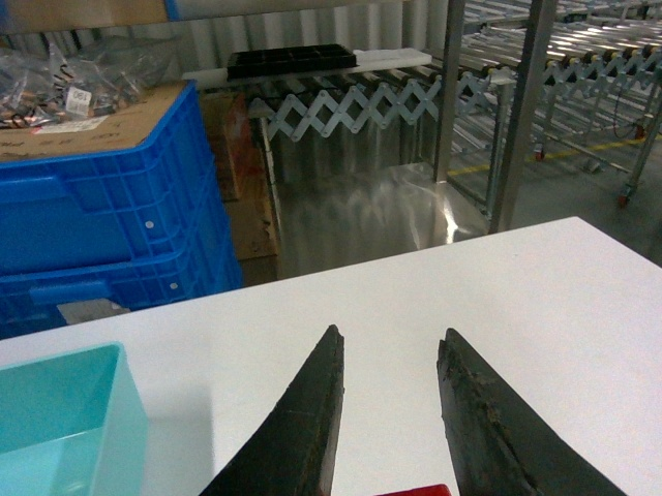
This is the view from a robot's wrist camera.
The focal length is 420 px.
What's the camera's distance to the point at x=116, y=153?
Approximately 19.6 inches.

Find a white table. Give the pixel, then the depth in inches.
x=538, y=300, 21.5 inches

